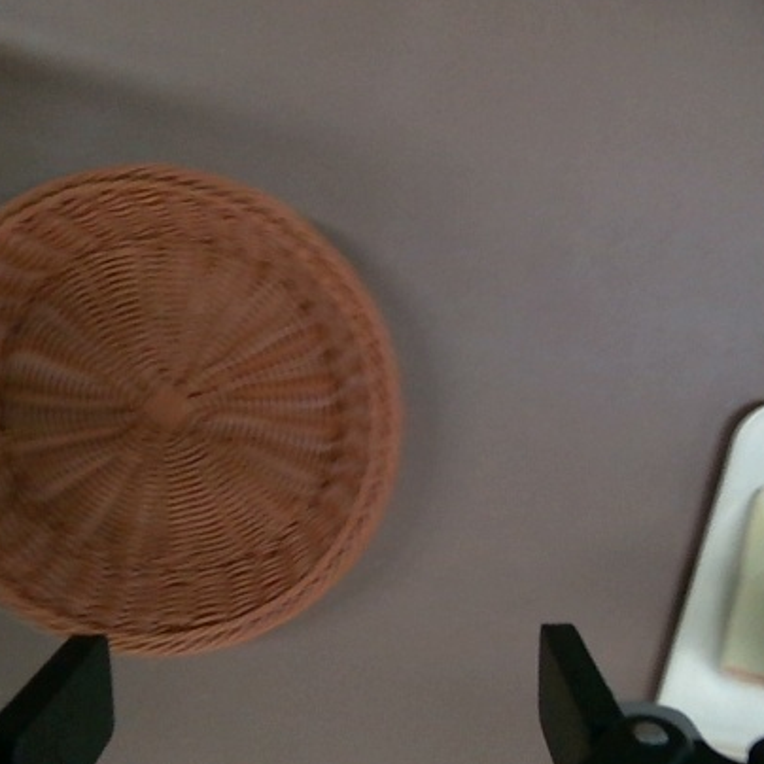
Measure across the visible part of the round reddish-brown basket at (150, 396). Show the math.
Physical size ≈ 28.9 cm
Opposite edges: (121, 169), (175, 652)
Size in pixels = sqrt((175 - 121)^2 + (652 - 169)^2) = 486 px
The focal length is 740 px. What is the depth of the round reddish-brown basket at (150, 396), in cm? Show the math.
Distance from the camera = focal length * physical size / size in pixels = 740 * 28.9 / 486 = 44.0 cm
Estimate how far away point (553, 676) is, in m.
0.13
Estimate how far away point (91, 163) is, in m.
0.46
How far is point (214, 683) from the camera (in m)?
0.51
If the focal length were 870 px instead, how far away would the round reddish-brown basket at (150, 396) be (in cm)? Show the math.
Distance from the camera = focal length * physical size / size in pixels = 870 * 28.9 / 486 = 51.7 cm
